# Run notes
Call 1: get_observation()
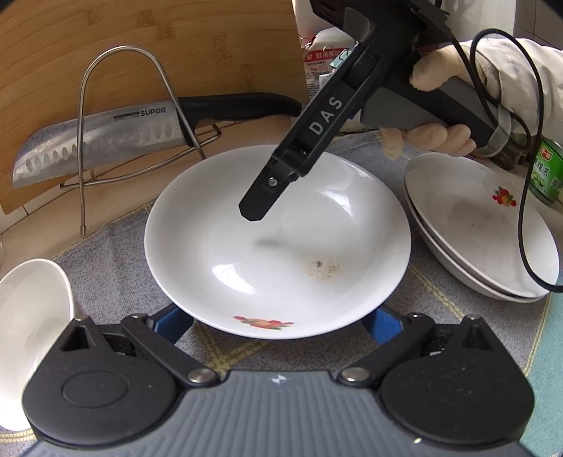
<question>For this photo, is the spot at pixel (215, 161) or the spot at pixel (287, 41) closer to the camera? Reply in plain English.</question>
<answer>Looks like the spot at pixel (215, 161).</answer>
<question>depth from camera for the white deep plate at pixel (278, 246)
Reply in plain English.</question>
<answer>Somewhere near 18 centimeters.</answer>
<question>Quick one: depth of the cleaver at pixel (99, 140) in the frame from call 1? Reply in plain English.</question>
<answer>It's 18 centimeters away.</answer>
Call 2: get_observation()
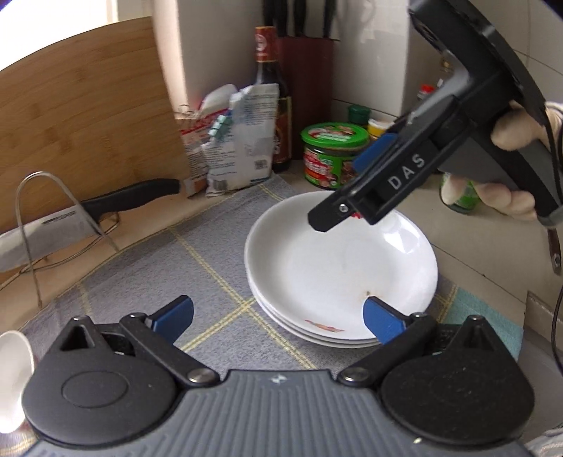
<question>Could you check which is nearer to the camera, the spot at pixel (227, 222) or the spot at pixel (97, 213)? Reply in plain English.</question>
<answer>The spot at pixel (97, 213) is closer to the camera.</answer>
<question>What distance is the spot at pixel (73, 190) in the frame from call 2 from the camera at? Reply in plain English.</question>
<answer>Depth: 24 centimeters.</answer>
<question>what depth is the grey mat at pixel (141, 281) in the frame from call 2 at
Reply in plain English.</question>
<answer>Around 27 centimeters.</answer>
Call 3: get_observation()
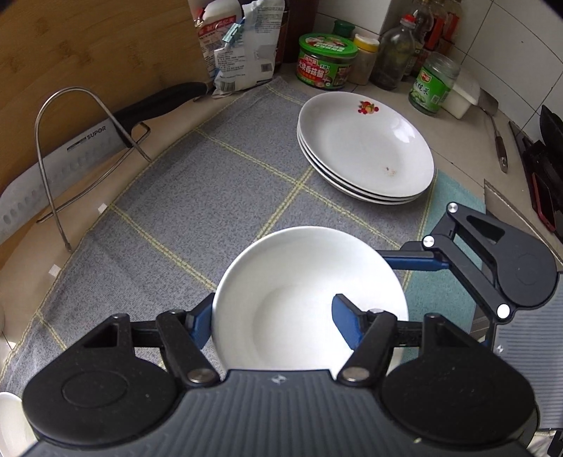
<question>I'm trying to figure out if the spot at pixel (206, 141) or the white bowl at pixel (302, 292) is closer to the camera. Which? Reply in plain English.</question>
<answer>That's the white bowl at pixel (302, 292).</answer>
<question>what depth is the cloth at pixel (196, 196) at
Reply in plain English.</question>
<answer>About 28 centimeters.</answer>
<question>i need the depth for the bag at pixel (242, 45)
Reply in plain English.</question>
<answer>Close to 31 centimeters.</answer>
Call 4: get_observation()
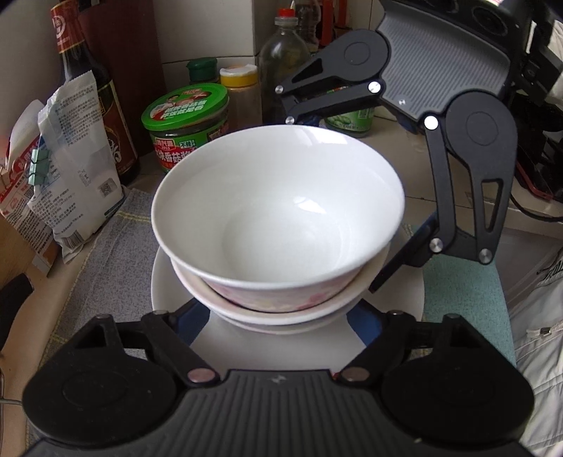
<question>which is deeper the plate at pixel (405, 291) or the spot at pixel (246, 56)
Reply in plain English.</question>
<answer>Farther: the spot at pixel (246, 56)</answer>
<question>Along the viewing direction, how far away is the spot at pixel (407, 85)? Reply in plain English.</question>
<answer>Maybe 11 centimeters.</answer>
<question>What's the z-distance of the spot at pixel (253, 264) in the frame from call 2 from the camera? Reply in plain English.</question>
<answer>Roughly 23 centimeters.</answer>
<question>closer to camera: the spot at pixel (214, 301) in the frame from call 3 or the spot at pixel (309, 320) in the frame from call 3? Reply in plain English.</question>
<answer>Pretty sure it's the spot at pixel (214, 301) in the frame from call 3.</answer>
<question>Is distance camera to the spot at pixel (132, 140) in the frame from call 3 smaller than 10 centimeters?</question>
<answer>No</answer>
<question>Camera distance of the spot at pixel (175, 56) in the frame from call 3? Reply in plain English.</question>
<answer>The camera is 24 centimeters from the spot at pixel (175, 56) in the frame from call 3.</answer>
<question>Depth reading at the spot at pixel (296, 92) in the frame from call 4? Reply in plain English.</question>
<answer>The spot at pixel (296, 92) in the frame from call 4 sits about 16 centimeters away.</answer>
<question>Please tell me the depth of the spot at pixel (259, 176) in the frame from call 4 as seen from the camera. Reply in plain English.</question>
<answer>About 15 centimeters.</answer>
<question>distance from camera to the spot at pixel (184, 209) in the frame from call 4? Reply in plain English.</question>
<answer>Somewhere near 12 centimeters.</answer>
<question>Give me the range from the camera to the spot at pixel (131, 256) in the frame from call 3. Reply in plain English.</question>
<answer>It's 23 centimeters away.</answer>
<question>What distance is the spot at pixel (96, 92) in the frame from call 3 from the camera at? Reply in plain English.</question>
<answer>Depth: 19 centimeters.</answer>
